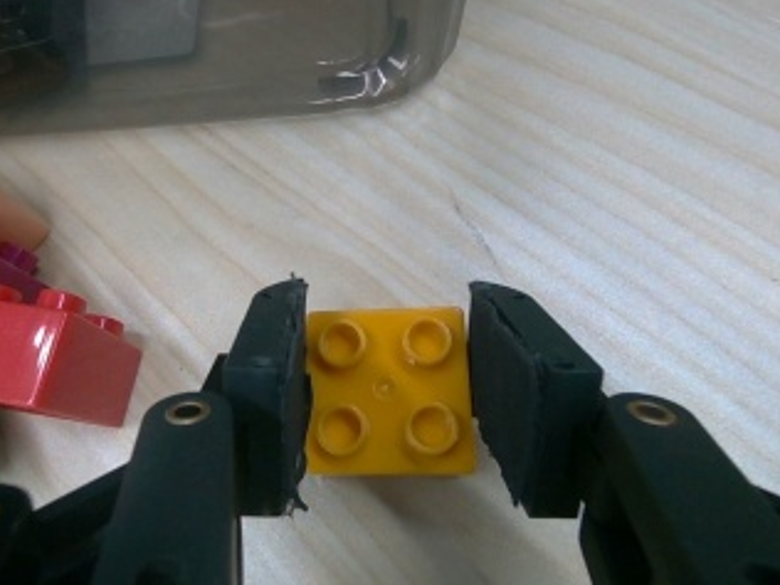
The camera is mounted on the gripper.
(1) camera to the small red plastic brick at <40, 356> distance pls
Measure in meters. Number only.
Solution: 0.099
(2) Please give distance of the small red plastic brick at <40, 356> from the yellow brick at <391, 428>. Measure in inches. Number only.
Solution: 2.6
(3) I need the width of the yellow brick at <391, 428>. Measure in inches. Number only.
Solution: 1.1
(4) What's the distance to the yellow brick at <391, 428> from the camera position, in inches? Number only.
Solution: 3.6
